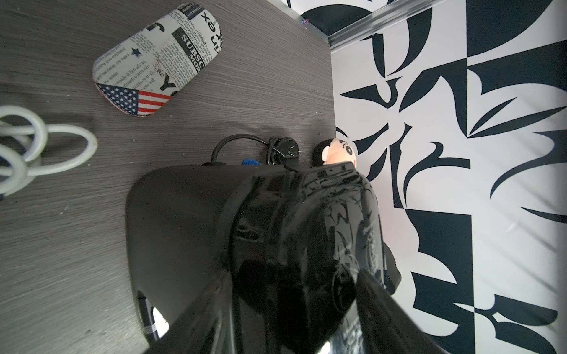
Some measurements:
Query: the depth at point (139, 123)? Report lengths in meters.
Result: 0.229 m
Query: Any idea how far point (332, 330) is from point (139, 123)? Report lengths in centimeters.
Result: 26.7 cm
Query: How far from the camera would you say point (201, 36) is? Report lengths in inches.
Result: 9.7 in
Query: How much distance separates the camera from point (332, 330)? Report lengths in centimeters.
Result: 8.2 cm
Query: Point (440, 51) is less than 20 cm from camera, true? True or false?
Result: False
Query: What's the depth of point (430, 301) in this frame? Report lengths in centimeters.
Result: 52.5 cm
